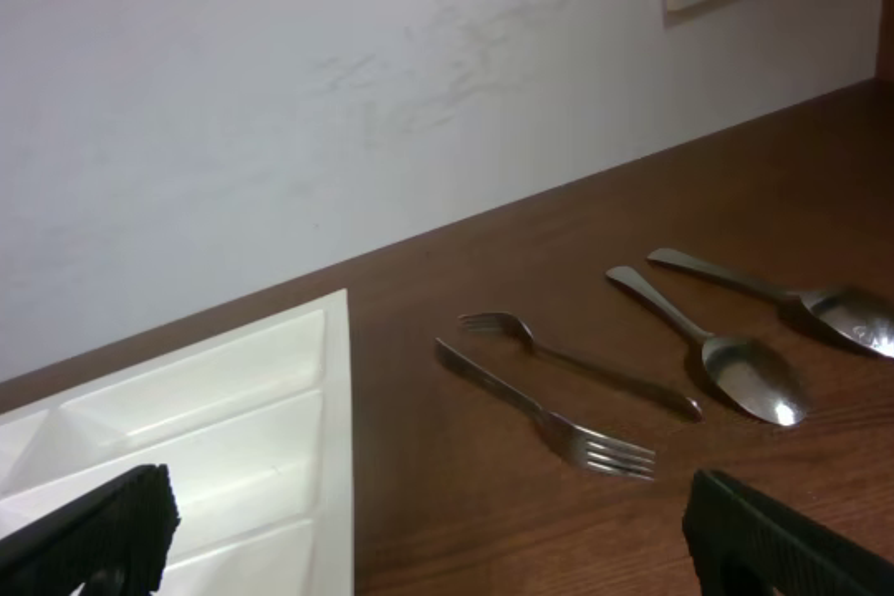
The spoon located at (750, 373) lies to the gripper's right.
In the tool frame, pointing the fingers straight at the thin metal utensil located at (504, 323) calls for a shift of 0.060m right and 0.123m down.
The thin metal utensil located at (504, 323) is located 0.332m from the end effector's fingertips.
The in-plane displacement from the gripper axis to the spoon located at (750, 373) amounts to 0.177m right and 0.088m down.
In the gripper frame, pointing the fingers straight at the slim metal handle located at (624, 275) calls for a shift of 0.156m right and 0.089m down.
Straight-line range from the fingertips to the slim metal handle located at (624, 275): 0.366m.
